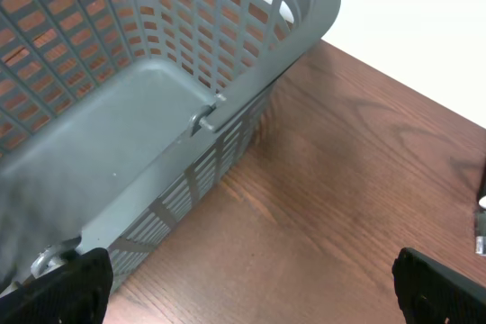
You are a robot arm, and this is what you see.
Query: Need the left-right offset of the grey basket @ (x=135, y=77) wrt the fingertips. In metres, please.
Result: left: 0.184 m
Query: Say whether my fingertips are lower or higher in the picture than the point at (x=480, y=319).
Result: higher
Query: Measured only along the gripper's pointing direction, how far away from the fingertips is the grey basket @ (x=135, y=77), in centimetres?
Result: 40.3 cm
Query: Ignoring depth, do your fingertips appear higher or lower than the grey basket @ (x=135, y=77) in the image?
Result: lower
